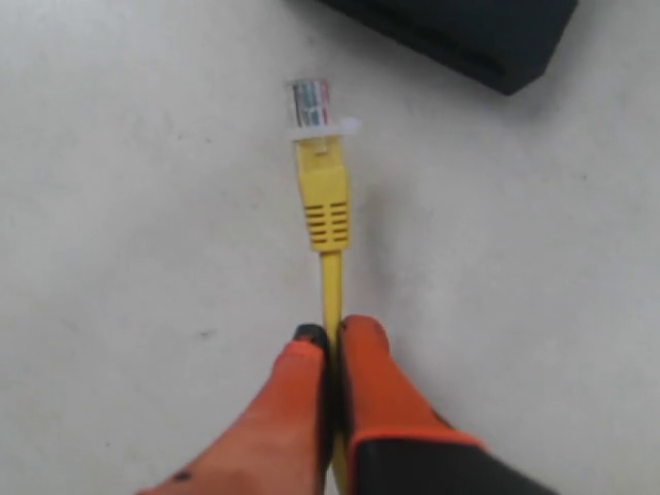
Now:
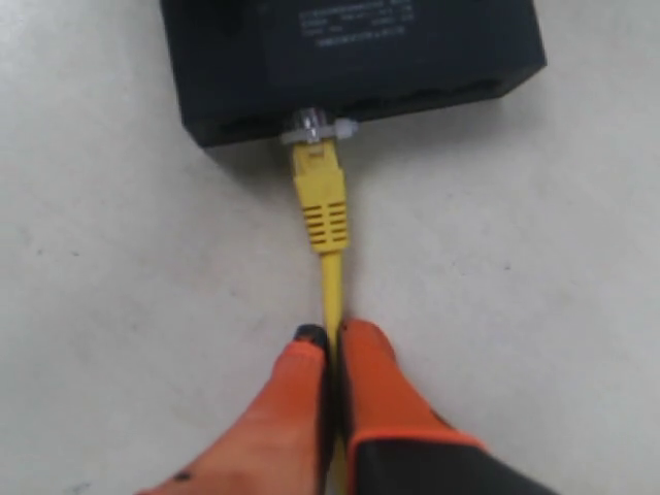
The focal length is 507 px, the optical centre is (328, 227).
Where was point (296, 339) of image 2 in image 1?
on the gripper
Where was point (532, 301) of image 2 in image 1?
[593, 211]
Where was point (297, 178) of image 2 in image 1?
moved
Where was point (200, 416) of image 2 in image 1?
[303, 284]
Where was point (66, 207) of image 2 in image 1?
[201, 107]
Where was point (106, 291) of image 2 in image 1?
[231, 178]
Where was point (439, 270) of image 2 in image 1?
[511, 179]
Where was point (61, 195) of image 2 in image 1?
[197, 97]
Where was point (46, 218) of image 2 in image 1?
[185, 115]
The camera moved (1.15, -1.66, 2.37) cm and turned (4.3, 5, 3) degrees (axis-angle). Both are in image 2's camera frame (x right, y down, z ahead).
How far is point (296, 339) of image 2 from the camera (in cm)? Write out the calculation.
In image 1: it moves with the camera, so can't triangulate
Estimated depth ≈ 10.6 cm
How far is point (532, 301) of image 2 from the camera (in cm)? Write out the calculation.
In image 1: (593, 211)
Lens distortion: small
Corrected for the turn = (593, 211) rotated by (-4.3, -5, -3) degrees = (539, 237)
Disparity in y = 237 - 301 = -64 px
Pixels from centre = 237 - 227 = 10 px
Depth = (focal length * move down - pixels from centre * move ahead) / disparity = (507 * (-1.66) - 10 * 2.37) / (-64) = (-841.62 - 23.7) / (-64) = -865.32 / (-64) = 13.5 cm
